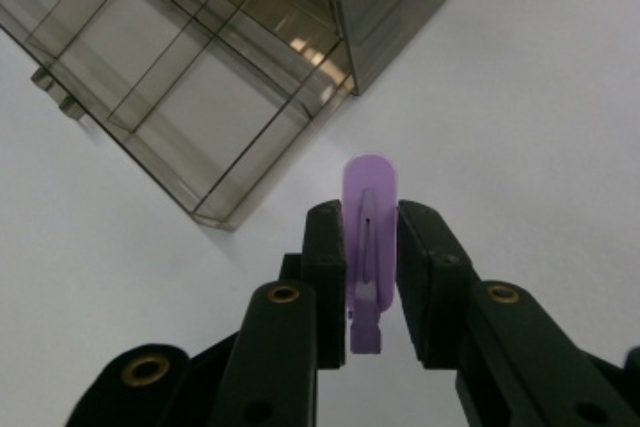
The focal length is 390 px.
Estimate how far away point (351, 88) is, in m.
0.176
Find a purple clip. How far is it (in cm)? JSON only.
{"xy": [368, 184], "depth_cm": 9.2}
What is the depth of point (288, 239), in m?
0.175
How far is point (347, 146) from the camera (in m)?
0.179
